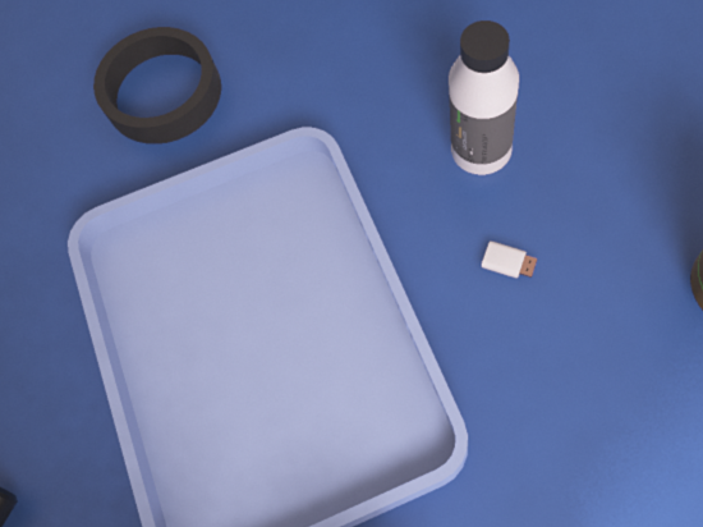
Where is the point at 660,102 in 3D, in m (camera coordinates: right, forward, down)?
(0.234, 0.591, -0.122)

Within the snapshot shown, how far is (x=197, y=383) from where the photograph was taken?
0.551m

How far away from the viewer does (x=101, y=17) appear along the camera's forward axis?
691mm

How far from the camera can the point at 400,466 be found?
1.678ft

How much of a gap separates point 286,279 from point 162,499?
6.50 inches

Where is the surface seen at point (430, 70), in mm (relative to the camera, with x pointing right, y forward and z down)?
(62, 628, -152)

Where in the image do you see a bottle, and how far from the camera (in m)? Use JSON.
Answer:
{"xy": [482, 99], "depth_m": 0.502}

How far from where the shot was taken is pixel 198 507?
51.9 cm

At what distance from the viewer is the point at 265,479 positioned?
0.520 meters

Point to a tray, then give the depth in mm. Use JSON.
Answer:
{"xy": [260, 360], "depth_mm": 552}

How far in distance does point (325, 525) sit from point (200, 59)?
370 mm

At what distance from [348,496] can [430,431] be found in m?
0.066

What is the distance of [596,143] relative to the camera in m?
0.584

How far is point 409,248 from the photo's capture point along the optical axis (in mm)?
572

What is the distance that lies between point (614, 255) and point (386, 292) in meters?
0.162

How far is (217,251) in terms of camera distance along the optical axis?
0.588m
